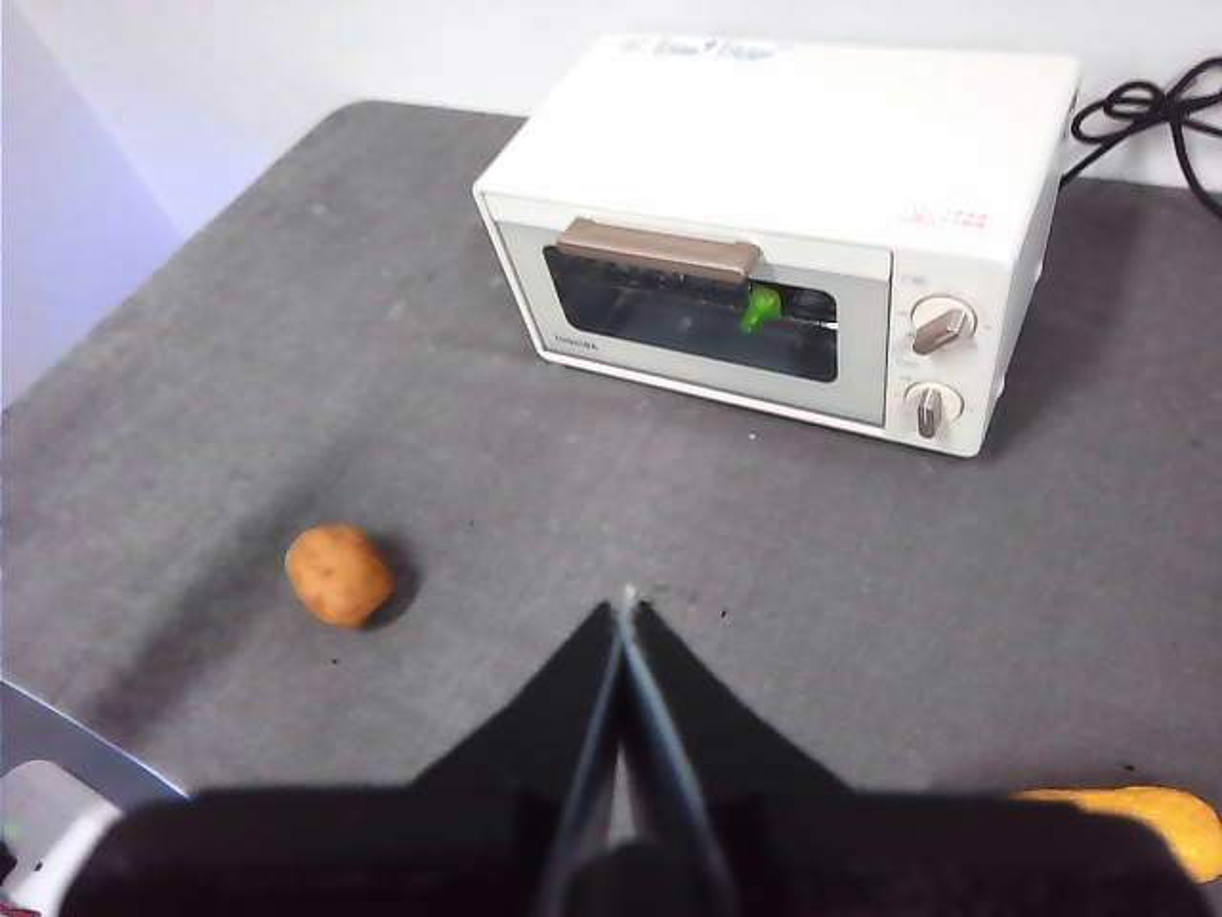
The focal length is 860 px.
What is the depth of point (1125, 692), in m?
0.511
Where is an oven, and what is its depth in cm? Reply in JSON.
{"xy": [764, 237], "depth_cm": 52.3}
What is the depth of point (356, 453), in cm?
74.0
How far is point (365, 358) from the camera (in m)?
0.814
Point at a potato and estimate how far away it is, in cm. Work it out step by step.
Location: (340, 575)
Edge pixels: (299, 533), (376, 610)
Apparent size = √((376 − 299)² + (610 − 533)²) = 109 px
Physical size ≈ 8.2 cm
Depth = focal length × physical size ÷ apparent size = 860 × 8.2 ÷ 109 = 64.7 cm
